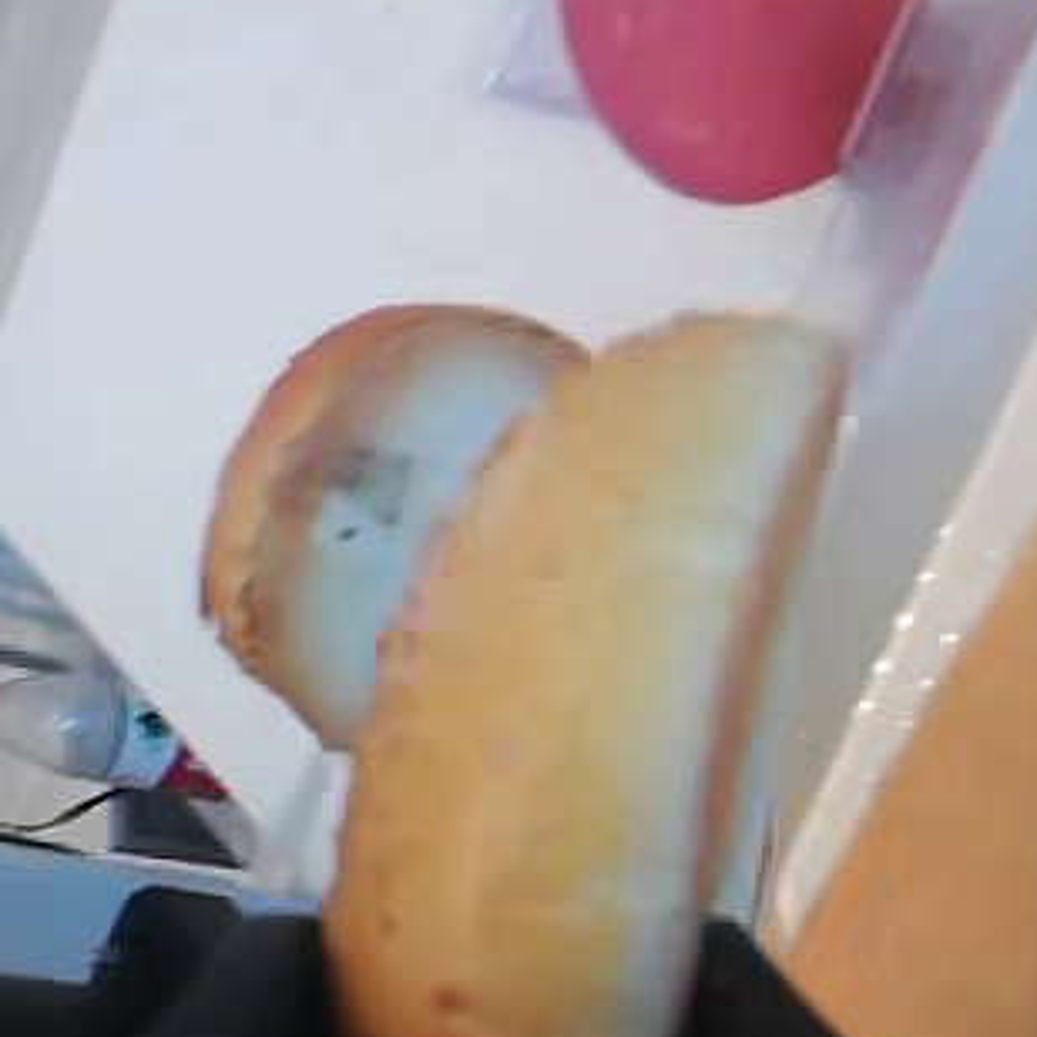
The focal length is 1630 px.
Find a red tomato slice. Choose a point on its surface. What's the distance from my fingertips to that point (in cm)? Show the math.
Where the fingertips would meet: at (486, 1022), depth ≈ 12.2 cm
Red tomato slice: at (726, 48), depth ≈ 28.6 cm
Forward = object depth - fingertip depth = 28.6 - 12.2 = 16.4 cm
Right of the fingertips ≈ 4.1 cm
Down from the fingertips ≈ -13.6 cm
Straight-line distance = sqrt(forward^2 + right^2 + down^2) = sqrt(16.4^2 + 4.1^2 + (-13.6)^2) = 21.7 cm
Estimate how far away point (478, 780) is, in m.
0.096
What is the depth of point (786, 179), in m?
0.305
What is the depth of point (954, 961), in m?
0.216
